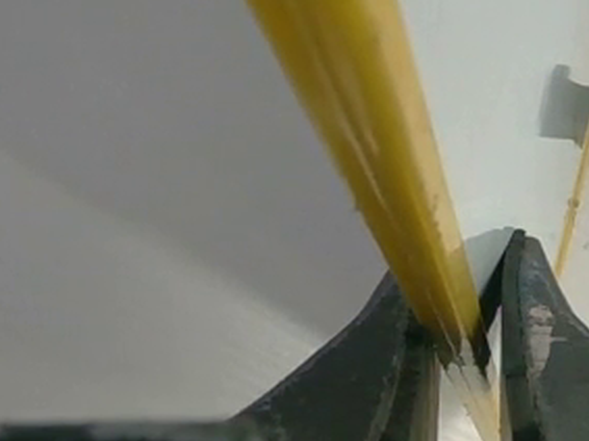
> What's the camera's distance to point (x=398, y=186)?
Estimated at 80 millimetres.
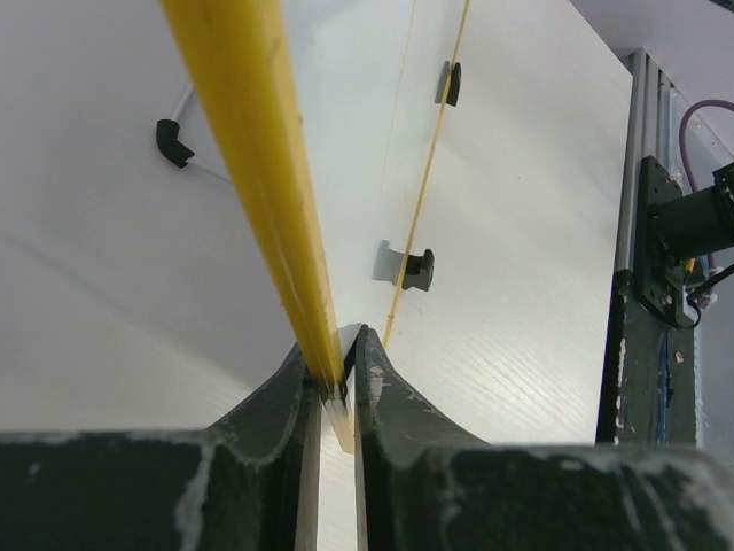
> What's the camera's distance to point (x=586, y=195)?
Estimated at 481 millimetres.
